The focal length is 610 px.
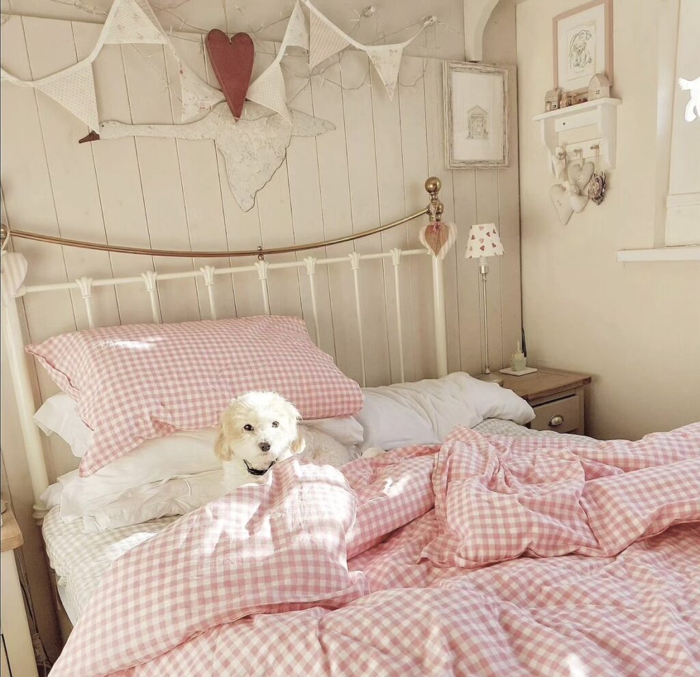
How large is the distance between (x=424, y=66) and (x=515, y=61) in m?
0.49

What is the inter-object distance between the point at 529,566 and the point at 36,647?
1406mm

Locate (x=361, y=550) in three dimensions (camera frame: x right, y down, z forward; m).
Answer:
(0.02, 0.40, 1.16)

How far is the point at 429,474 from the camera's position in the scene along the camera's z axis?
132 cm

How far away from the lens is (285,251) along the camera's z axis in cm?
204

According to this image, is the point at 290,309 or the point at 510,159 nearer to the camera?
the point at 290,309

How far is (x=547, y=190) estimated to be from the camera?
2.52 metres

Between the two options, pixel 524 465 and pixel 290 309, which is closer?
pixel 524 465

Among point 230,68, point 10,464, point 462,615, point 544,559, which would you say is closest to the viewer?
point 462,615

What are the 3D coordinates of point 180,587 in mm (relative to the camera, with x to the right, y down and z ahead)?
(-249, 367, 901)

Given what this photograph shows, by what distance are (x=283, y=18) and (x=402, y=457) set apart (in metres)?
1.46

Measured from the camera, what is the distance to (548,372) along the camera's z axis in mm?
2527

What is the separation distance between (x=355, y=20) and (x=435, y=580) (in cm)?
188

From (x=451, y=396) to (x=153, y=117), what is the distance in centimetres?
126

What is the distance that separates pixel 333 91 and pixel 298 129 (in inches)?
8.0

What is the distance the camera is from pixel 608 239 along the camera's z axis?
2.31m

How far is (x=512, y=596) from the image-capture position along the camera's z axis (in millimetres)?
955

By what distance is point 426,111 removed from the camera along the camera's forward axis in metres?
2.35

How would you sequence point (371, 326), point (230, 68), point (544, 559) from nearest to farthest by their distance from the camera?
point (544, 559)
point (230, 68)
point (371, 326)

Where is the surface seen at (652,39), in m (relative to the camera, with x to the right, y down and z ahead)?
(1.02, -1.01, 2.06)

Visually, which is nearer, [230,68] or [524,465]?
[524,465]

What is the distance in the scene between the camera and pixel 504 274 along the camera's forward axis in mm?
2658

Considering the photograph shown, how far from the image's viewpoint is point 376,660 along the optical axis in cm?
77
